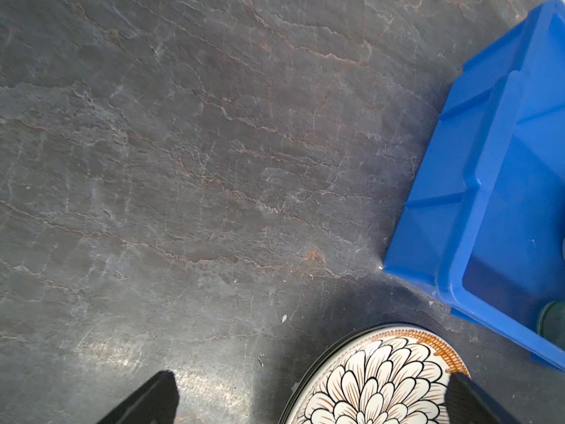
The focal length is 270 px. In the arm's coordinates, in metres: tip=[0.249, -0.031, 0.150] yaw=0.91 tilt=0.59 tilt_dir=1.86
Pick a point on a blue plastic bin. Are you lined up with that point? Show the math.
Blue plastic bin: pixel (544, 145)
Going straight down, the gripper lands at: (244, 299)
Offset right in the picture ≈ 0.355 m
Offset up in the picture ≈ 0.152 m
Picture right, in the arm's axes = (cos(yaw), sin(yaw)) = (cos(0.91), sin(0.91)) = (0.614, 0.790)
Picture up, in the arm's axes = (-sin(yaw), cos(yaw)) = (-0.790, 0.614)
Move = offset right × picture right + offset up × picture up = 0.355 × (0.614, 0.790) + 0.152 × (-0.790, 0.614) = (0.098, 0.374) m
New position = tip + move = (0.249, -0.031) + (0.098, 0.374) = (0.347, 0.343) m
Distance to move = √(0.098² + 0.374²) = 0.387 m
Lined up (within 0.02 m)? 0.387 ≥ 0.02, so no
